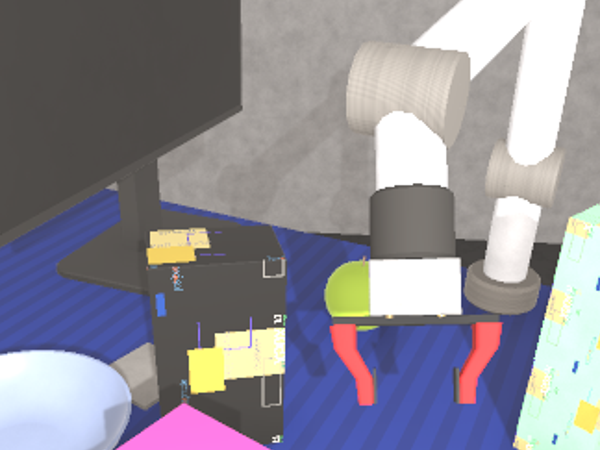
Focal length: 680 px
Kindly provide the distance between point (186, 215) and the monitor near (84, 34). ~34.0cm
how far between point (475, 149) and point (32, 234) ~224.0cm
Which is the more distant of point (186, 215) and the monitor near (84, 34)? Point (186, 215)
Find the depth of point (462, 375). ~44.1cm
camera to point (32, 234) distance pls ~92.7cm
